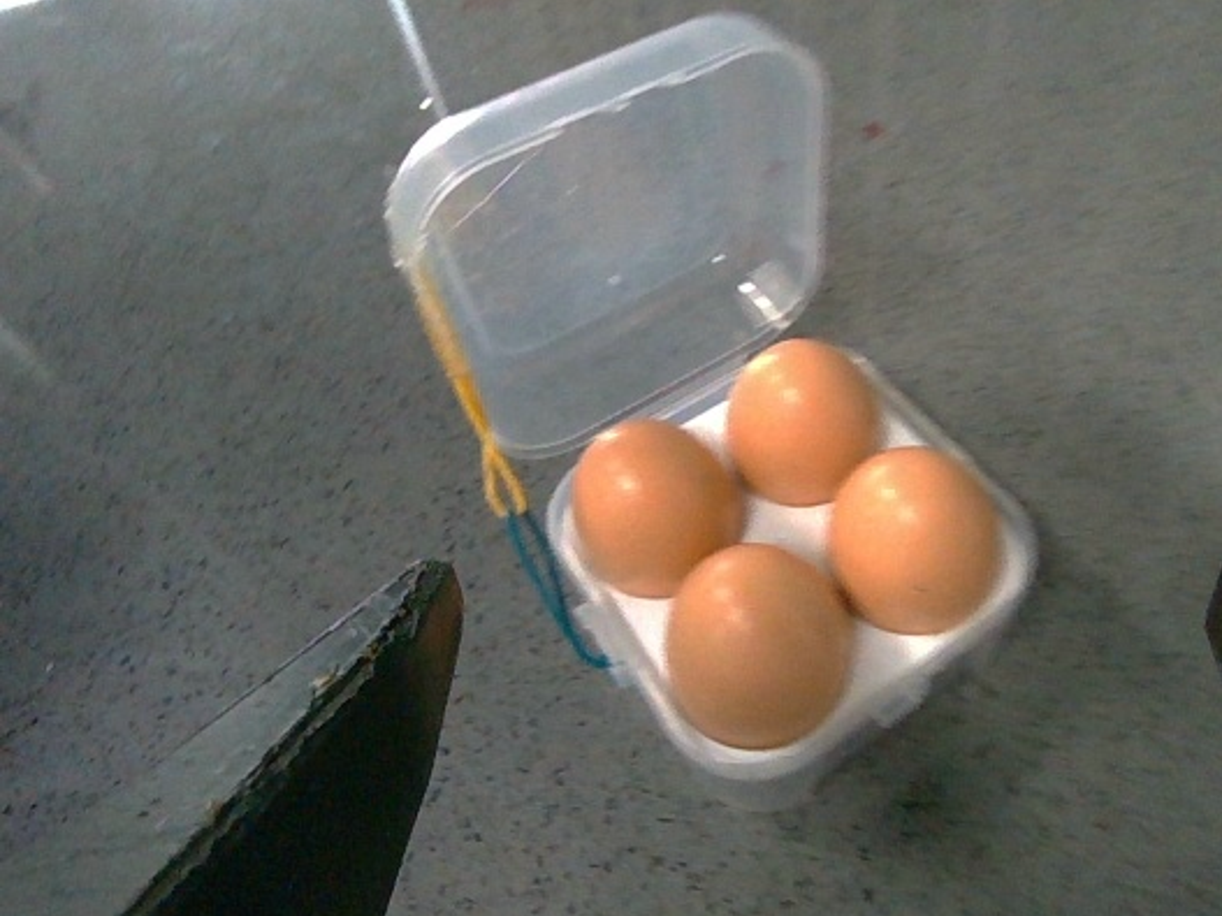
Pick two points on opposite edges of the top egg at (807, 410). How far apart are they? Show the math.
Physical size ≈ 4.2 cm
Edges: (744, 481), (851, 362)
Apparent size = √((851 - 744)² + (481 - 362)²) = 160 px
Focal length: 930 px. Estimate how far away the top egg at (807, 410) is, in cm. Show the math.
Depth = focal length · physical size / apparent size = 930 · 4.2 / 160 = 24.4 cm
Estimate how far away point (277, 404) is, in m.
0.329
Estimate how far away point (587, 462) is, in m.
0.226
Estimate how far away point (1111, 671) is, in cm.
23.3
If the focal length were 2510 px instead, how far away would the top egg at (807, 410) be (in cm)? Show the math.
Depth = focal length · physical size / apparent size = 2510 · 4.2 / 160 = 65.9 cm
